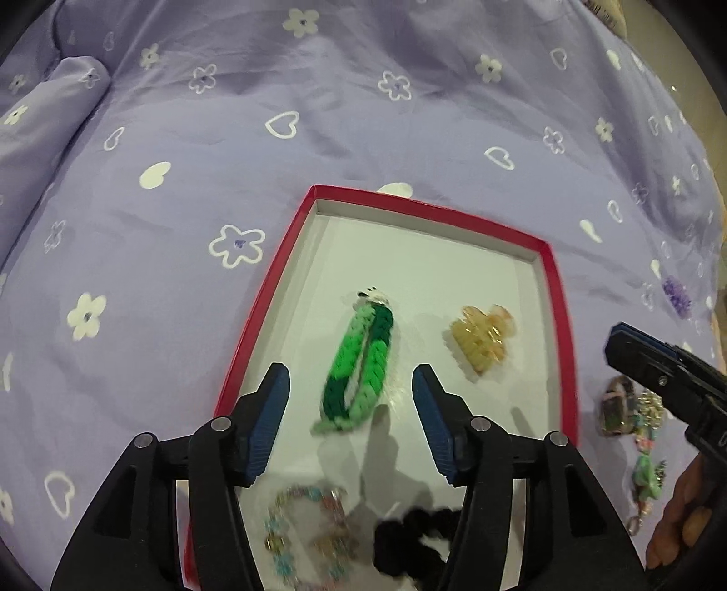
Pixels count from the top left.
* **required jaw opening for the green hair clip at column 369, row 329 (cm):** 3.0
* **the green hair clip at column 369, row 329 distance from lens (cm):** 16.9
